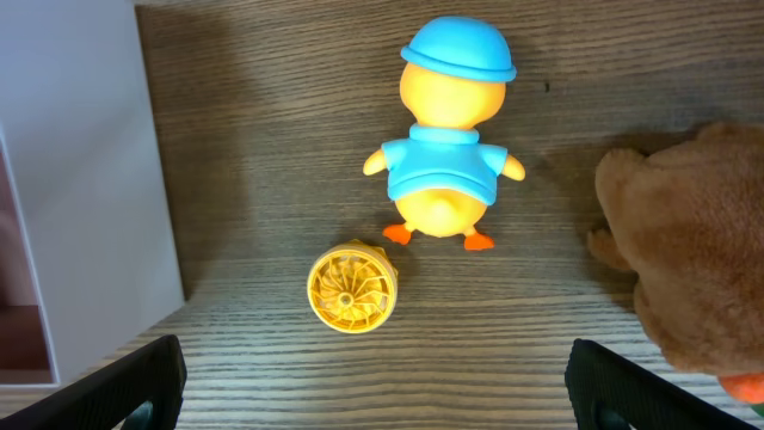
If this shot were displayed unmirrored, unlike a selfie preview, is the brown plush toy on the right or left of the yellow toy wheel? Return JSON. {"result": "right"}
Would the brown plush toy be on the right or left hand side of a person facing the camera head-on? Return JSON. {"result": "left"}
